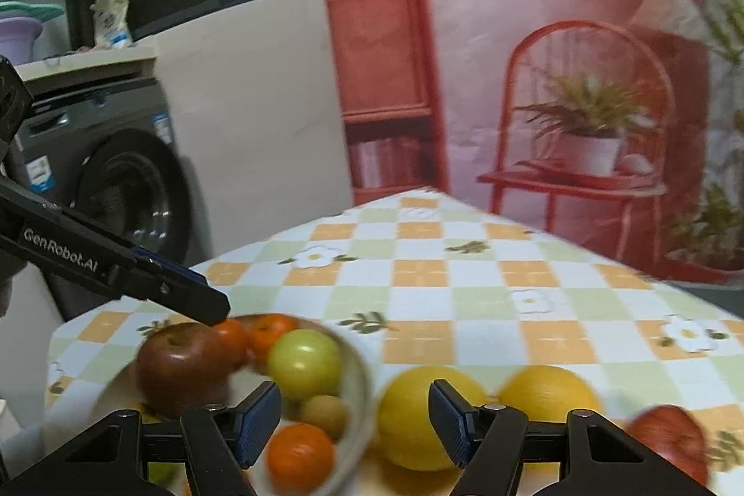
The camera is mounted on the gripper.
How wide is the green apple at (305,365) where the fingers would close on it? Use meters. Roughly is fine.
0.05 meters.
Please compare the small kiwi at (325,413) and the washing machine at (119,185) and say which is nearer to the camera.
The small kiwi.
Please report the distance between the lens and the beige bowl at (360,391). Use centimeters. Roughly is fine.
23 centimeters.
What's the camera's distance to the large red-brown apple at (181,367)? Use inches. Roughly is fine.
9 inches.
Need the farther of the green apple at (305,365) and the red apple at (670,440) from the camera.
The green apple.
